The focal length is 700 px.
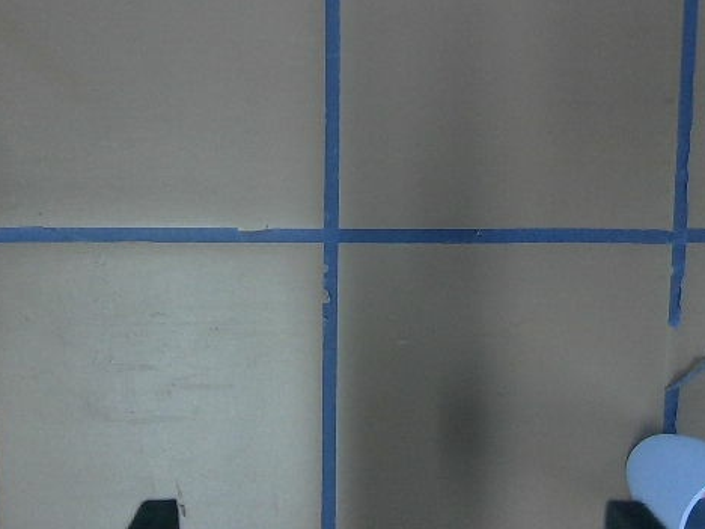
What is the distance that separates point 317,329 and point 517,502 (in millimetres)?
189

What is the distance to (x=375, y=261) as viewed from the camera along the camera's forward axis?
0.483 meters

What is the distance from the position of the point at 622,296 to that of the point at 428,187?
155mm

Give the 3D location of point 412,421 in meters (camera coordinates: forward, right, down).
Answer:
(0.492, 0.042, 0.110)

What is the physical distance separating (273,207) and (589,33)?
243mm

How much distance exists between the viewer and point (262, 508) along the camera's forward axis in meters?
0.493

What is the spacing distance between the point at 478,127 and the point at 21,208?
0.316 meters

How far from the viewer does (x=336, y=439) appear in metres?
0.491

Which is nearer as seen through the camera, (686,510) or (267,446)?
(686,510)

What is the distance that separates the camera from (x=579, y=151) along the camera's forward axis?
482mm

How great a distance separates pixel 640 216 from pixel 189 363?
329mm

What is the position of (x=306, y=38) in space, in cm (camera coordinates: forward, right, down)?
(46.9, -3.1, -15.2)

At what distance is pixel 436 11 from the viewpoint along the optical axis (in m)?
0.471

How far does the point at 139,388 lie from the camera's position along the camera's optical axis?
1.584ft

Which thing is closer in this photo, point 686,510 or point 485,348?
point 686,510

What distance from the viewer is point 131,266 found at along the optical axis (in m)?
0.476

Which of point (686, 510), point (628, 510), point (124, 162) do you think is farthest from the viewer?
point (124, 162)

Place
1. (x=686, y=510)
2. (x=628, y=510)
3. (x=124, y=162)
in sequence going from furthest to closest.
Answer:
(x=124, y=162) → (x=686, y=510) → (x=628, y=510)

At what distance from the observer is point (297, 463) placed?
19.35 inches

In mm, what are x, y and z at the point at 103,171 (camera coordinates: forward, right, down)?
(470, -169, -63)

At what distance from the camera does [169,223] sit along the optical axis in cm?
47.5

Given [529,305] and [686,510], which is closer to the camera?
[686,510]

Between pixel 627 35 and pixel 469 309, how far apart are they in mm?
213
